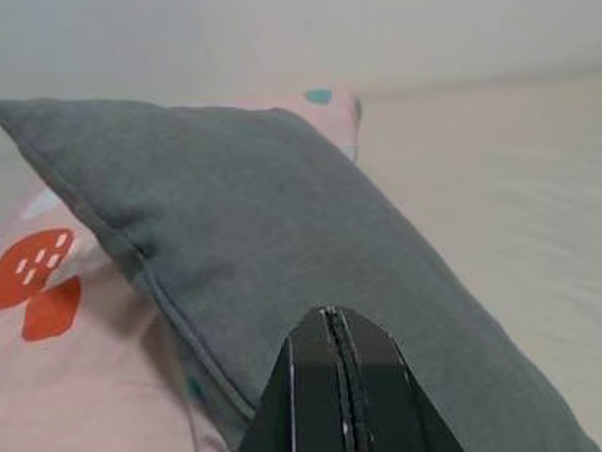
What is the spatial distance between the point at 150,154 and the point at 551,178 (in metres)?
0.626

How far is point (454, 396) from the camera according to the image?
343mm

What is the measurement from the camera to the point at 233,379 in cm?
32.2

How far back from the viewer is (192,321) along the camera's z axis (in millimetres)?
333

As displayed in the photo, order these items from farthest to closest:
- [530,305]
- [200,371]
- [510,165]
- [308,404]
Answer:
[510,165] → [530,305] → [200,371] → [308,404]

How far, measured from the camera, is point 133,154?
36.0 centimetres

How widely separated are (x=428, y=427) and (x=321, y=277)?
0.902 ft

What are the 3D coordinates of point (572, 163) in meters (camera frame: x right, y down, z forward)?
(0.357, -0.083, 0.864)

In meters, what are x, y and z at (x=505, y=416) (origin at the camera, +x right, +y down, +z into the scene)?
(0.113, 0.106, 0.360)

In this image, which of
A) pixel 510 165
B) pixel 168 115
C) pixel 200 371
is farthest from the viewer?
pixel 510 165

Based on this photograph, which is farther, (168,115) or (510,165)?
(510,165)

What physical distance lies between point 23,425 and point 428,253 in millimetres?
279

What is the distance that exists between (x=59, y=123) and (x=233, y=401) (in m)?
0.185

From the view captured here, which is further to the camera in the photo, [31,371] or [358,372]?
[31,371]

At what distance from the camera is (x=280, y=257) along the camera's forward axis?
35.1cm

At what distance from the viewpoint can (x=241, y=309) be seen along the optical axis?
33.1 centimetres

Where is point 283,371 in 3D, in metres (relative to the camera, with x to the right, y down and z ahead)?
(-0.003, 0.020, 0.086)

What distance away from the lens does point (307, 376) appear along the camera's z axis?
0.271 feet

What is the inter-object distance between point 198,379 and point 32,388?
0.132 metres

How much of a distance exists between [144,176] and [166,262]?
0.052m

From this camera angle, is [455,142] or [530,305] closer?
[530,305]

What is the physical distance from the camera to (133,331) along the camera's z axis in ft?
1.406

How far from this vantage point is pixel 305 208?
0.386m
